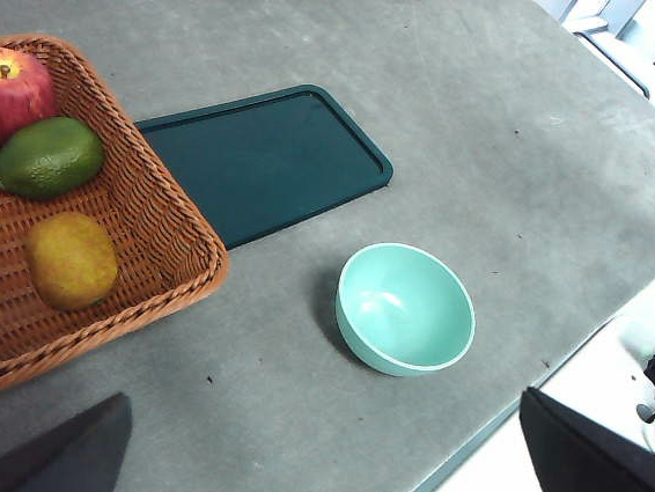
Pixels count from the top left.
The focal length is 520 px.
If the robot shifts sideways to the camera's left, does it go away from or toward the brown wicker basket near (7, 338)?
toward
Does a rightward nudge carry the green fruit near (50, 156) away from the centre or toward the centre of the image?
toward the centre
